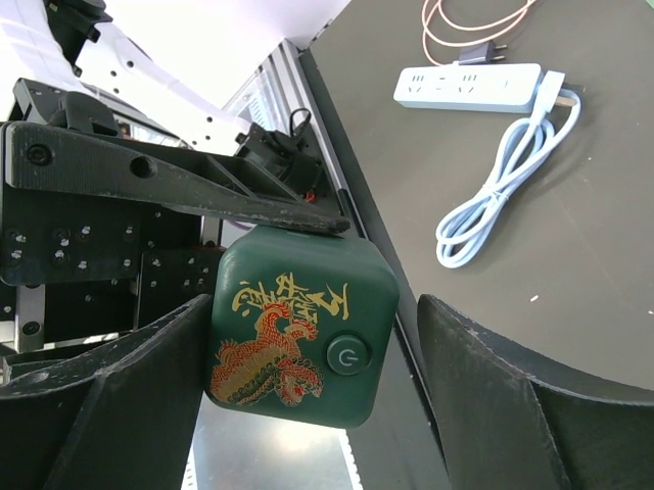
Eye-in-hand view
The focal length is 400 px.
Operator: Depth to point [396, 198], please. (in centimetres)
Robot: Approximately 51.7 cm.
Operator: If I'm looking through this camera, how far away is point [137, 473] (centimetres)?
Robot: Its depth is about 8.4 cm.
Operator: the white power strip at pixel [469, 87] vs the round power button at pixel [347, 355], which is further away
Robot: the white power strip
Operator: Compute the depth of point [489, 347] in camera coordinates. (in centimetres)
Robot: It's about 9.4 cm away.
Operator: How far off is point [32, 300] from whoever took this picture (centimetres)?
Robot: I'd estimate 16.0 cm.
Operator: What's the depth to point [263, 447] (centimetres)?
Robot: I'd estimate 59.2 cm.
